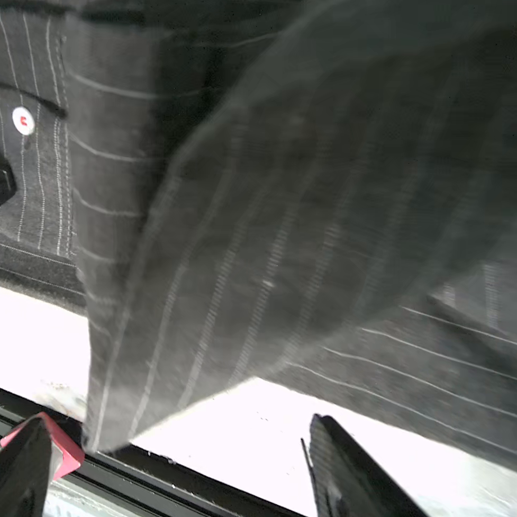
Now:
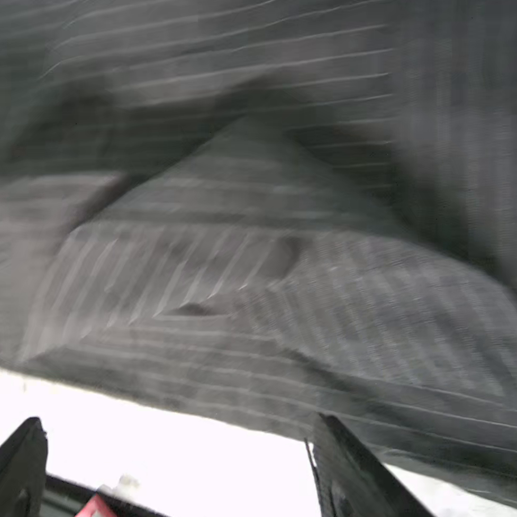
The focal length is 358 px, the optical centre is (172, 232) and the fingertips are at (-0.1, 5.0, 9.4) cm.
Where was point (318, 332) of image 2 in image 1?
[491, 274]
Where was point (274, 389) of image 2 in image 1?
[372, 349]
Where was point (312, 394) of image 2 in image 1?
[443, 368]
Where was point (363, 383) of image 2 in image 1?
out of view
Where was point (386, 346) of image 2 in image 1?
out of view
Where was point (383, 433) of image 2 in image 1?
out of view
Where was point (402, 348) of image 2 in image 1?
out of view
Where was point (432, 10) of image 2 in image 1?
out of view
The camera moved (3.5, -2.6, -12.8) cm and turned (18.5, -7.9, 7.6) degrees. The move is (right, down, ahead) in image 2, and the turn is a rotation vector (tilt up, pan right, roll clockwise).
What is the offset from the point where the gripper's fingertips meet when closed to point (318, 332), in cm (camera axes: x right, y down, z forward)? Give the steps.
Same point in image 1: (491, 274)
Lens distortion: small
With the camera's turn undone = (491, 274) rotated by (-18.5, 7.9, -7.6) degrees = (639, 358)
Disparity in x = 639 − 318 = 321 px
Pixels from centre = 639 − 172 = 467 px
Depth = (focal length × move right − pixels from centre × move ahead) / disparity = (358 × 3.5 − 467 × (-12.8)) / 321 = (1253 − (-5977.6)) / 321 = 7230.6 / 321 = 22.5 cm
Right of the camera ≈ 9.2 cm
Down from the camera ≈ 5.9 cm
Offset = (right, down, depth) − fingertips = (9.2, 5.9, 22.5) − (-0.1, 5.0, 9.4) = (9.3, 0.9, 13.1) cm
Between the fingers? no
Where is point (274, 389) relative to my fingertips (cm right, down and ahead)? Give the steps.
Same point in image 1: (372, 349)
Lens distortion: small
With the camera's turn undone = (372, 349) rotated by (-18.5, 7.9, -7.6) degrees = (516, 478)
Disparity in x = 516 − 274 = 242 px
Pixels from centre = 516 − 172 = 344 px
Depth = (focal length × move right − pixels from centre × move ahead) / disparity = (358 × 3.5 − 344 × (-12.8)) / 242 = (1253 − (-4403.2)) / 242 = 5656.2 / 242 = 23.4 cm
Right of the camera ≈ 6.7 cm
Down from the camera ≈ 9.6 cm
Offset = (right, down, depth) − fingertips = (6.7, 9.6, 23.4) − (-0.1, 5.0, 9.4) = (6.8, 4.6, 14.0) cm
Between the fingers? no
